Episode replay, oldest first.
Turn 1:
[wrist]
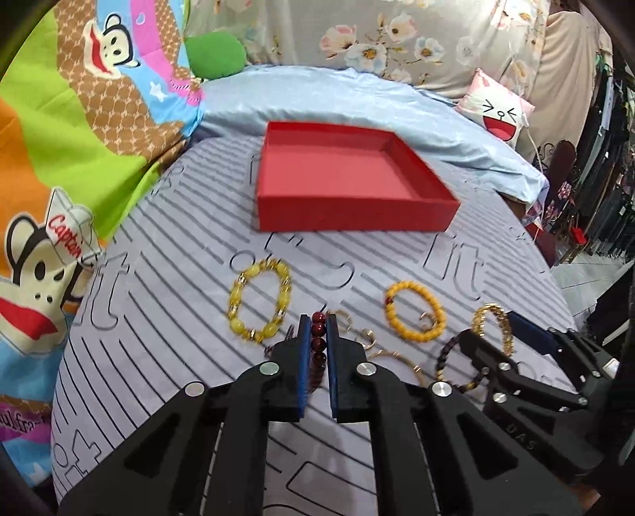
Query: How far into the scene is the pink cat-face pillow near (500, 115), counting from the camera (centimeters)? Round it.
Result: 80 cm.
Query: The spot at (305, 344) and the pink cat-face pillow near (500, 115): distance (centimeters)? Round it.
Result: 137 cm.
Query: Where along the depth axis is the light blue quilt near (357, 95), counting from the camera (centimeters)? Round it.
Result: 68 cm.
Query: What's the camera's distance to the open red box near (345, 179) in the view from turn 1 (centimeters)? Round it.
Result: 35 cm.
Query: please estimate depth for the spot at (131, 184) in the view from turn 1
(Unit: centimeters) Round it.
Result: 29 cm.
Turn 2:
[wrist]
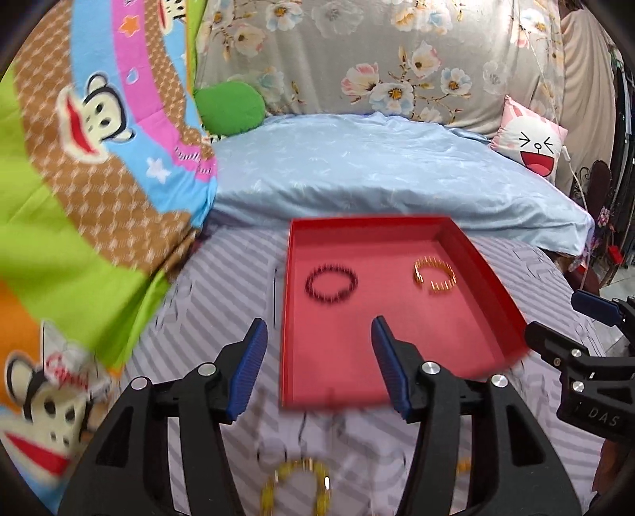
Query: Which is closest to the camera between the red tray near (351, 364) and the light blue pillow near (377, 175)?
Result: The red tray.
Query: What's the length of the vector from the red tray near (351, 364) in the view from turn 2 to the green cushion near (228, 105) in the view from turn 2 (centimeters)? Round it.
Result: 101 cm.
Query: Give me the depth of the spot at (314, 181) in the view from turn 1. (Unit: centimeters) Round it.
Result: 34 cm.
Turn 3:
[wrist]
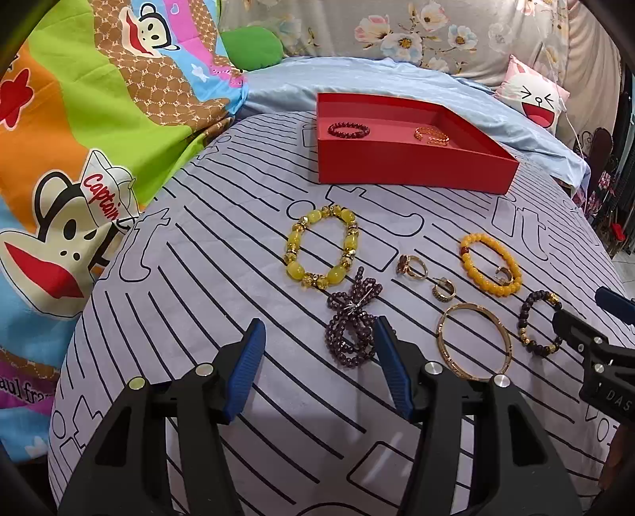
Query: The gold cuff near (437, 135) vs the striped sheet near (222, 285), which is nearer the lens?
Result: The striped sheet.
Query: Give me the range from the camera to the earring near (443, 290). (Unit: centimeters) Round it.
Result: 16 cm.
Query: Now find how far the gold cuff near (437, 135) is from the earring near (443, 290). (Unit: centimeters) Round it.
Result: 33 cm.
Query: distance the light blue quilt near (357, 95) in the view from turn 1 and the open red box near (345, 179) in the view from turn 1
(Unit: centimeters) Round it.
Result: 54 cm.
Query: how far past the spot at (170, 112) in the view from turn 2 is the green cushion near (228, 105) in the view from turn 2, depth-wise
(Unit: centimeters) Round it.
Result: 34 cm.
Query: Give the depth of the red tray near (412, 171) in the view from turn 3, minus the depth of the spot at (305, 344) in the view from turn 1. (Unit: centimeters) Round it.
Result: 14 cm.
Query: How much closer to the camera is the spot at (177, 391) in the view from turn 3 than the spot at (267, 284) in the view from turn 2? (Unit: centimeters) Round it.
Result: 24 cm.
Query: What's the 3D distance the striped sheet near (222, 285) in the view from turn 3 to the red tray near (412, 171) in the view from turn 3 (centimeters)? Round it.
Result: 21 cm.
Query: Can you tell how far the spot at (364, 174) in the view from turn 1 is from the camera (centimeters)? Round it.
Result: 37 cm.
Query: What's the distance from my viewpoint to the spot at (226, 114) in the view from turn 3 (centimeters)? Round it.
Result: 43 cm.
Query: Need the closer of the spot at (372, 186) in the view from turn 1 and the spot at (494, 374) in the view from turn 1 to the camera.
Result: The spot at (494, 374) in the view from turn 1.
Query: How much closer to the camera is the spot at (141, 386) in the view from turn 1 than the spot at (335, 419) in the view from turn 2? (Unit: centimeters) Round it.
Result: 4 cm.
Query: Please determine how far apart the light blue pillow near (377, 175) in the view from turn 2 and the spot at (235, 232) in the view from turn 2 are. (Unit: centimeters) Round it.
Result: 31 cm.
